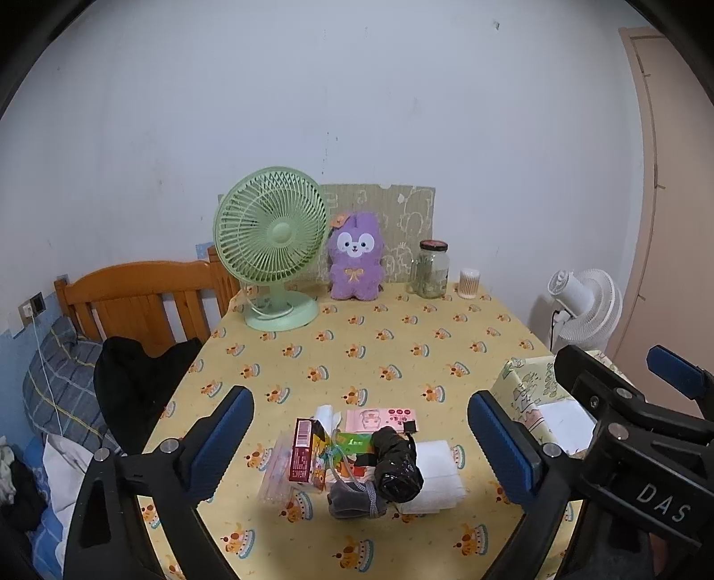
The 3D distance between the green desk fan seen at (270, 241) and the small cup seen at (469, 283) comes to 50.1 centimetres.
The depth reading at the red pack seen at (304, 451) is 24.0 centimetres.
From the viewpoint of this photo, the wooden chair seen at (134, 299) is 69.6 centimetres away.
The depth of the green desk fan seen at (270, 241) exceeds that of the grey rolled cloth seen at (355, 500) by 22.6 centimetres.
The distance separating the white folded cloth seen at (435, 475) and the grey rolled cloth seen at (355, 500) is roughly 9.1 centimetres.
